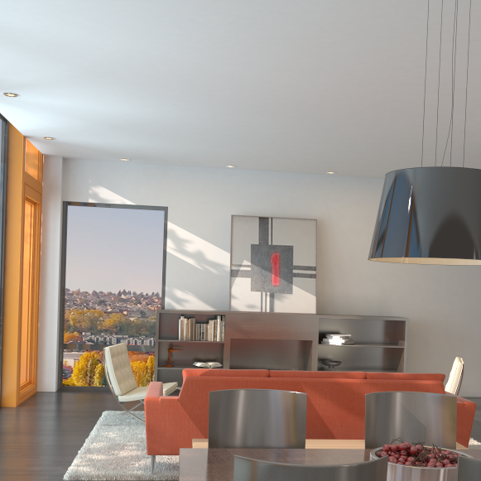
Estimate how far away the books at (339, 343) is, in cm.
1009.8
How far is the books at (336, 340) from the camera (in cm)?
1009.7
